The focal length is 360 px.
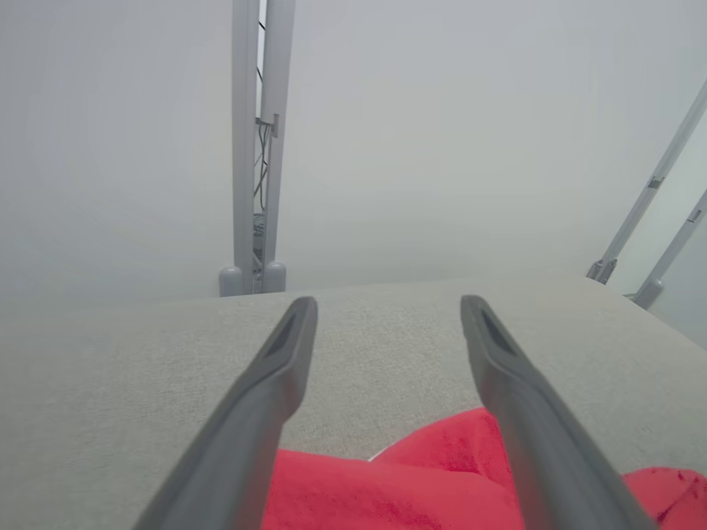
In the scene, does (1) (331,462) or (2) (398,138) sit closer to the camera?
(1) (331,462)

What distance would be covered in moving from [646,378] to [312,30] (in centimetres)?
60.9

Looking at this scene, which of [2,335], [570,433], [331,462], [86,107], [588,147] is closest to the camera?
[570,433]

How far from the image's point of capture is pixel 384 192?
68.5 centimetres

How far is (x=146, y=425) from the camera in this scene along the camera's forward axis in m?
0.254

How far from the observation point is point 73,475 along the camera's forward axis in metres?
0.222

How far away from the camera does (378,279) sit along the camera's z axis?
0.804 meters

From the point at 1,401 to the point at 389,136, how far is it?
56.6 cm

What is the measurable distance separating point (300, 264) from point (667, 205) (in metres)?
1.042

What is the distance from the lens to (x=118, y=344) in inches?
12.43

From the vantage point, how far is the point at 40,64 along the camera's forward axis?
0.424m

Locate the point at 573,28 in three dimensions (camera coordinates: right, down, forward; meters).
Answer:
(0.396, -0.431, 0.602)

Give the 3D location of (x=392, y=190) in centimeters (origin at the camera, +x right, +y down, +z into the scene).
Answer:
(7.2, -14.1, 68.6)

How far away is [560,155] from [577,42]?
0.748 ft

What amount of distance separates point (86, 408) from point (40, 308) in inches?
17.23

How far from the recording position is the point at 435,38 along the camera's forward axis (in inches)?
21.65

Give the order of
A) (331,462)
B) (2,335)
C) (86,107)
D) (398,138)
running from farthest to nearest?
(398,138)
(86,107)
(2,335)
(331,462)

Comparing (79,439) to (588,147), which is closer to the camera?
(79,439)

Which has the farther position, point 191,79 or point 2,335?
point 191,79

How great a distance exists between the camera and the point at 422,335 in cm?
37.7

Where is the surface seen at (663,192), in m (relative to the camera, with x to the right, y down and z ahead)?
(0.887, -0.208, 0.943)

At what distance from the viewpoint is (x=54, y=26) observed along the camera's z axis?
1.342ft

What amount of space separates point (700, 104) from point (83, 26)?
1230 mm
